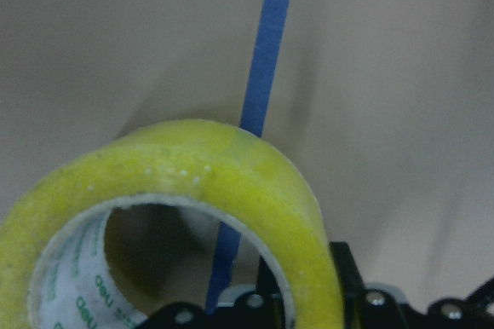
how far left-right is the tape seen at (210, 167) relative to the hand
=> Just about 1.2 in to the left.
